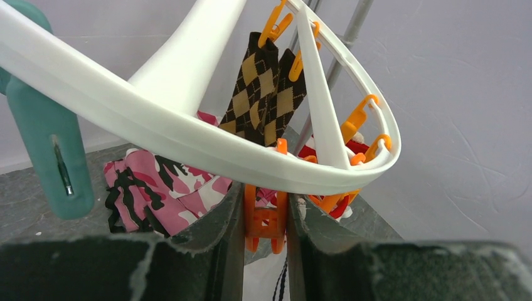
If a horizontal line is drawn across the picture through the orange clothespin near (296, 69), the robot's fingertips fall below it.
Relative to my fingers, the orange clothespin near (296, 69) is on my right.
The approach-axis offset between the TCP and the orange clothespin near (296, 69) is 234 millimetres.
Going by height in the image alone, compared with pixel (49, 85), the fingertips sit lower.
